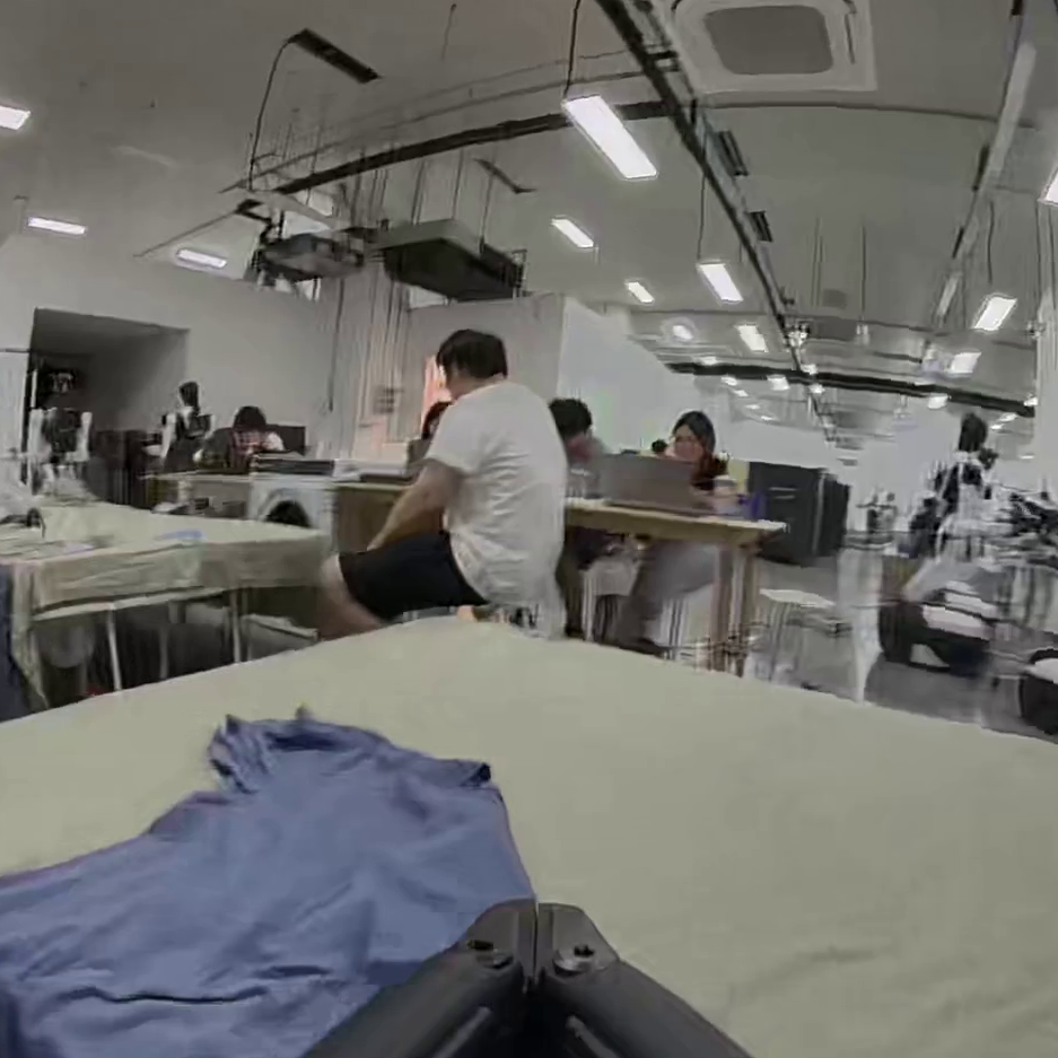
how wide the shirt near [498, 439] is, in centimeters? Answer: 35.9 centimeters
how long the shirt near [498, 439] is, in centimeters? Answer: 63.7 centimeters
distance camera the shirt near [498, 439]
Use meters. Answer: 1.740 meters
